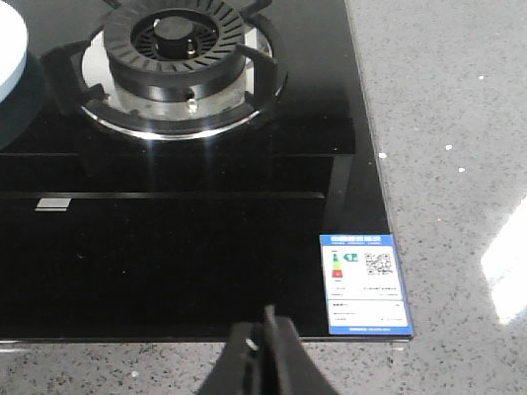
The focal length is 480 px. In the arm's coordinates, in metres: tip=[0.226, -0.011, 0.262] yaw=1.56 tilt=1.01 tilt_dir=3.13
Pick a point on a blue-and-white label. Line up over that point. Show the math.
Blue-and-white label: at (365, 284)
Spot straight below the gripper: below the image
Gap right in the image ≈ 0.060 m
Gap up in the image ≈ 0.100 m
Image right, in the arm's axes = (cos(yaw), sin(yaw)) = (cos(1.56), sin(1.56)) = (0.011, 1.000)
Image up, in the arm's axes = (-sin(yaw), cos(yaw)) = (-1.000, 0.011)
Move = gap right × image right + gap up × image up = 0.060 × (0.011, 1.000) + 0.100 × (-1.000, 0.011) = (-0.099, 0.061) m
Target = tip + move = (0.226, -0.011) + (-0.099, 0.061) = (0.127, 0.050) m
Distance to move = √((-0.099)² + 0.061²) = 0.116 m
Lined up before moving (within 0.02 m)? 0.116 ≥ 0.02, so no
